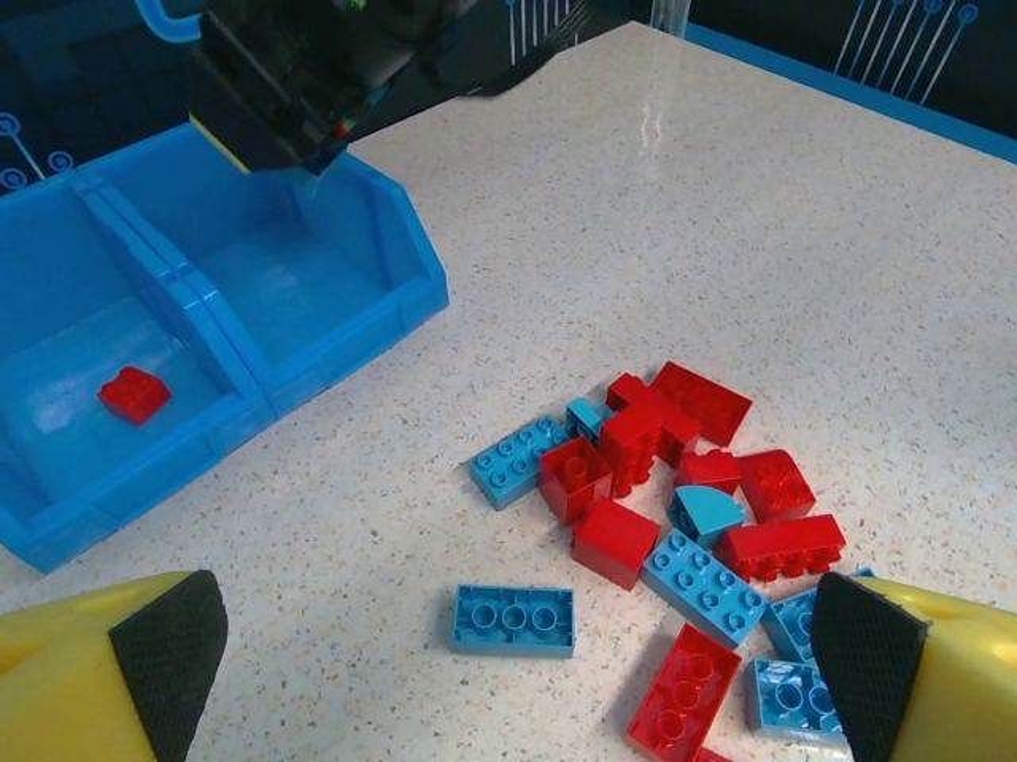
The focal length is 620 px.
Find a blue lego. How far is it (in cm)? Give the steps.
Position in the image: (499, 619)
Edges: (455, 619), (574, 624)
Size in the image = sqrt((574 - 455)^2 + (624 - 619)^2) = 119 px
Physical size ≈ 6.4 cm
Distance from the camera = focal length * physical size / size in the image = 620 * 6.4 / 119 = 33.3 cm
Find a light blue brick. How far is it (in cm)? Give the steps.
Position in the image: (506, 469)
Edges: (481, 488), (564, 432)
Size in the image = sqrt((564 - 481)^2 + (488 - 432)^2) = 100 px
Physical size ≈ 6.4 cm
Distance from the camera = focal length * physical size / size in the image = 620 * 6.4 / 100 = 39.7 cm
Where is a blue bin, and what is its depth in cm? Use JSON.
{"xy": [320, 281], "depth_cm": 52.5}
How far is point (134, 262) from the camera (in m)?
0.406
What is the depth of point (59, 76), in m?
0.481
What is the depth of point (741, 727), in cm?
31.1
